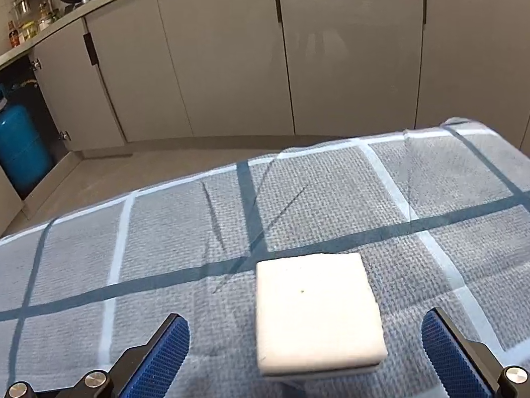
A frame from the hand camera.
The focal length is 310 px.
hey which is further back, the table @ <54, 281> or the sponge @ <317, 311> The table
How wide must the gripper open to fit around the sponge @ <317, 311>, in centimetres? 5.6 cm
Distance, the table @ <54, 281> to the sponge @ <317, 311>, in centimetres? 21.1 cm
